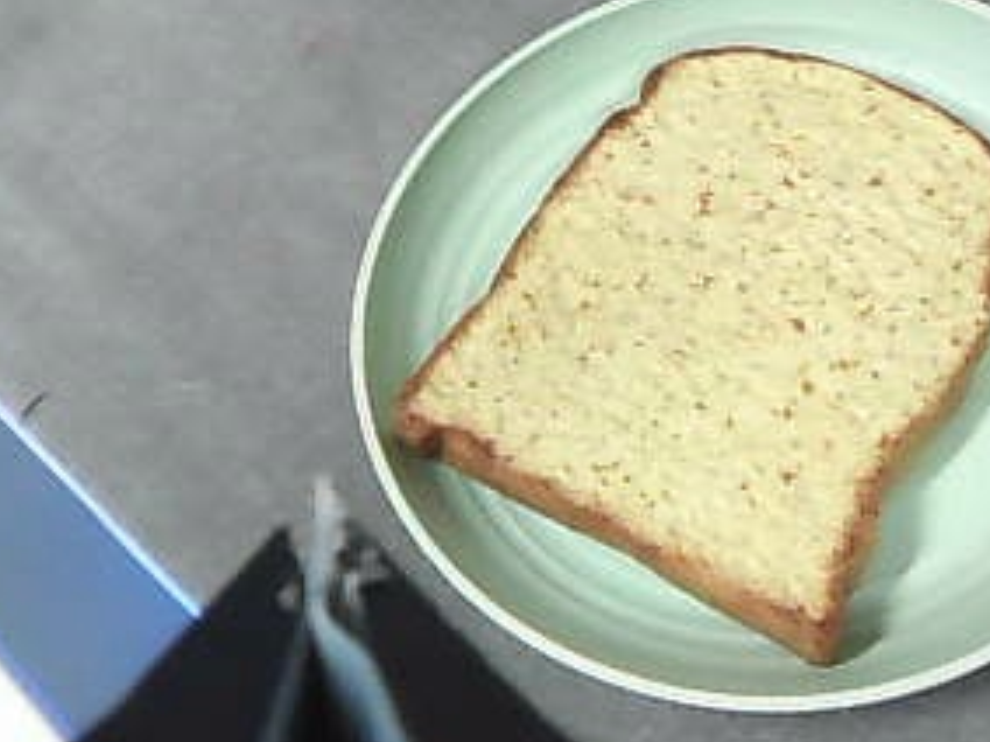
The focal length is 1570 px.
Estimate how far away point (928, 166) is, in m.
0.39
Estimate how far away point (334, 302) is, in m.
0.45
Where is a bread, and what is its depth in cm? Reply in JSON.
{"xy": [739, 302], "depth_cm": 38.2}
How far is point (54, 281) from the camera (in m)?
0.48
